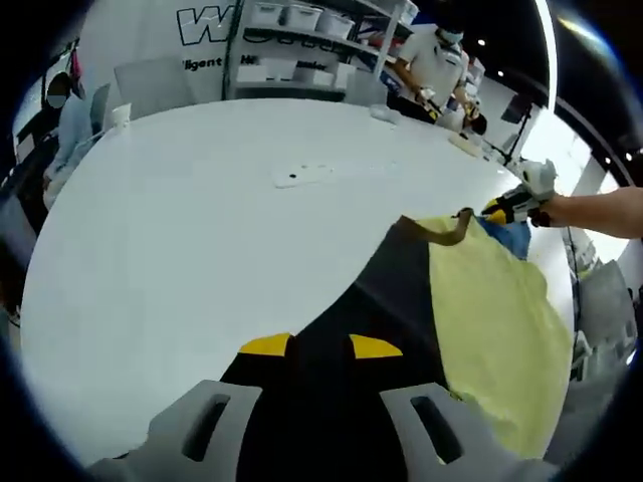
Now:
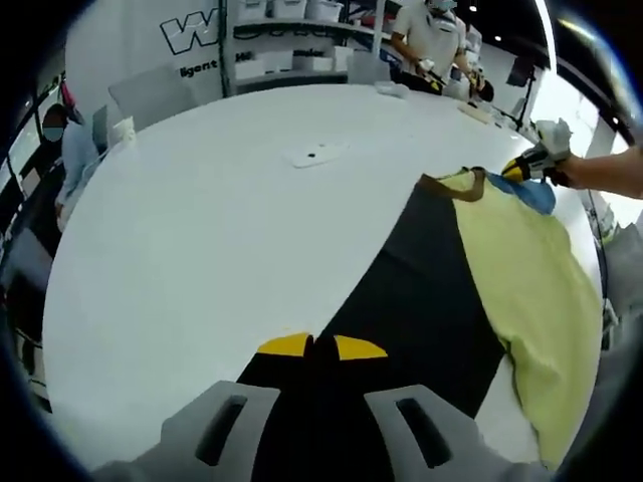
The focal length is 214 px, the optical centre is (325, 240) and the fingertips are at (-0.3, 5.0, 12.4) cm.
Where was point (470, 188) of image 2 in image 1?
[449, 230]
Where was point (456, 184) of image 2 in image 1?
[434, 225]
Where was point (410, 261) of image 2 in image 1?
[376, 301]
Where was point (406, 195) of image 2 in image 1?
[381, 232]
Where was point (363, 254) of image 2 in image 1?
[331, 286]
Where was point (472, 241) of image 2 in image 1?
[442, 287]
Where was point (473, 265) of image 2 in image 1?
[439, 312]
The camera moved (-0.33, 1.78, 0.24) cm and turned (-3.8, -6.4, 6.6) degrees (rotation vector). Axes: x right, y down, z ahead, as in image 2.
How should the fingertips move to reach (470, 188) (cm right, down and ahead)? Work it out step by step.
Same point in image 1: (449, 230)
Lens distortion: too large to triangulate
Estimated depth ~ 23.9 cm
Right of the camera ~ 20.0 cm
Down from the camera ~ -7.2 cm
From the fingertips = (right, down, depth) - fingertips = (20.0, -7.2, 23.9) - (-0.3, 5.0, 12.4) = (20.3, -12.2, 11.5) cm
Between the fingers? no
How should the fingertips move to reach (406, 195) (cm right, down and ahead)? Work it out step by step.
Same point in image 1: (381, 232)
Lens distortion: too large to triangulate
Estimated depth ~ 22.9 cm
Right of the camera ~ 9.3 cm
Down from the camera ~ -5.2 cm
From the fingertips = (right, down, depth) - fingertips = (9.3, -5.2, 22.9) - (-0.3, 5.0, 12.4) = (9.6, -10.2, 10.5) cm
Between the fingers? no
